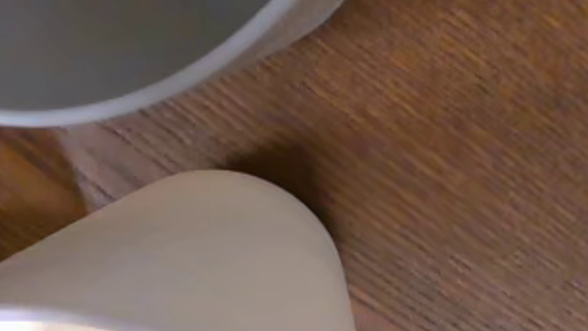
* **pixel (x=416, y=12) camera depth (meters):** 0.14
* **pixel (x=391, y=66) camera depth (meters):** 0.15
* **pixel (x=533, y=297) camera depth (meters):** 0.14
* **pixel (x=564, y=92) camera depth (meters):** 0.14
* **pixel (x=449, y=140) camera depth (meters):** 0.14
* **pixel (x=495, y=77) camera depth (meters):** 0.14
